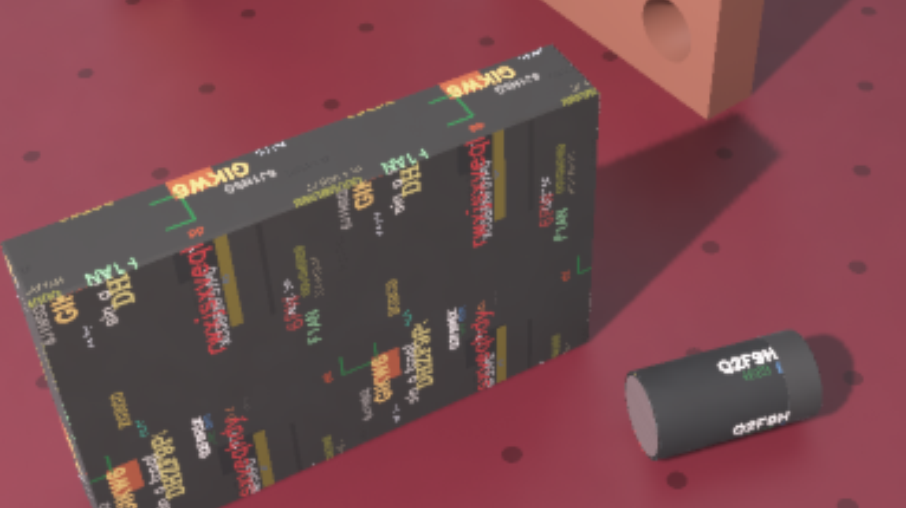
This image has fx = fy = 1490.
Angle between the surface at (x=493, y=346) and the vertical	0 deg
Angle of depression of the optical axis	45 deg
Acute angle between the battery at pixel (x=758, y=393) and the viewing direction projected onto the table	75 deg
